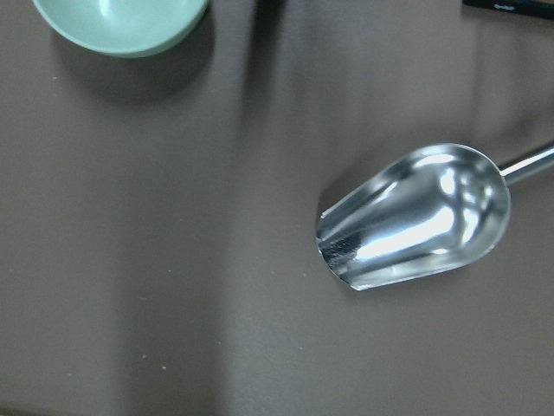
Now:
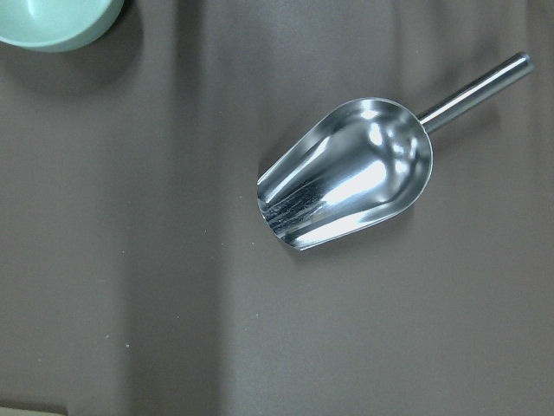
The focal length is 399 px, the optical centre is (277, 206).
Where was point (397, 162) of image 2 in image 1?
[467, 211]
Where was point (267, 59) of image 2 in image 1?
[339, 86]
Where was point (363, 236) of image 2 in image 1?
[422, 281]
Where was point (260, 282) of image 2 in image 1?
[307, 315]
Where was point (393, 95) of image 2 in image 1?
[466, 138]
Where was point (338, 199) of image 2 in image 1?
[401, 243]
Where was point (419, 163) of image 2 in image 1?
[491, 215]
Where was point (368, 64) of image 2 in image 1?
[443, 103]
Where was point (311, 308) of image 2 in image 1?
[356, 348]
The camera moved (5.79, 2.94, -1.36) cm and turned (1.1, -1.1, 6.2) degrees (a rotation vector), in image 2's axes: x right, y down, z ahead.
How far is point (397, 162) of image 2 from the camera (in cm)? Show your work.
Same point in image 1: (467, 211)
Lens distortion: small
Without the rotation = (467, 211) rotated by (-1.1, 1.1, -6.2) degrees = (476, 198)
Disparity in x = 476 - 397 = 79 px
Pixels from centre = 476 - 277 = 199 px
Depth = (focal length · move right - pixels from centre · move ahead) / disparity = (399 · 5.79 - 199 · (-1.36)) / 79 = (2310.21 - (-270.64)) / 79 = 2580.85 / 79 = 32.7 cm
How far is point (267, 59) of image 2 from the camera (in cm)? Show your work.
Same point in image 1: (339, 86)
Lens distortion: small
Without the rotation = (339, 86) rotated by (-1.1, 1.1, -6.2) degrees = (334, 88)
Disparity in x = 334 - 267 = 67 px
Pixels from centre = 334 - 277 = 57 px
Depth = (focal length · move right - pixels from centre · move ahead) / disparity = (399 · 5.79 - 57 · (-1.36)) / 67 = (2310.21 - (-77.52)) / 67 = 2387.73 / 67 = 35.6 cm
